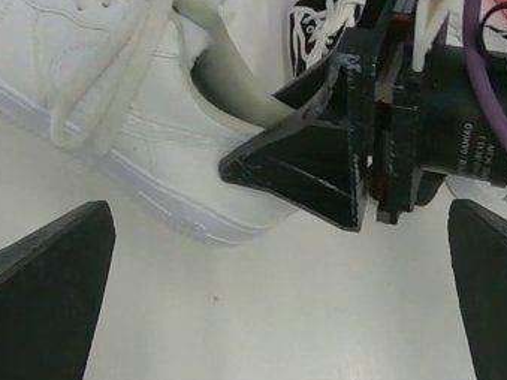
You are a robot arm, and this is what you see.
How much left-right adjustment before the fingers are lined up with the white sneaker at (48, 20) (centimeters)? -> 11.0 cm left.
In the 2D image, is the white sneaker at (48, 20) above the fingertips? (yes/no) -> Yes.
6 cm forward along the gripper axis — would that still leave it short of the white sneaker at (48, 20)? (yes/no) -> Yes.
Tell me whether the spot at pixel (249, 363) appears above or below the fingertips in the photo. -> Below.
